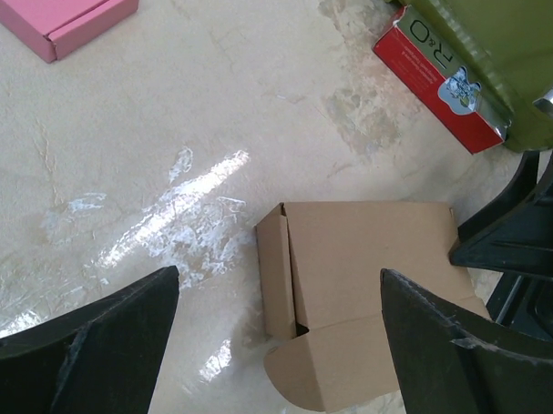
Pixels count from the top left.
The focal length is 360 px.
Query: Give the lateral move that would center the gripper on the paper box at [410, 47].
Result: Something like 13.2 cm right.
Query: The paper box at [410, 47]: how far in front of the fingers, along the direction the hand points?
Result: Close to 30.6 cm.
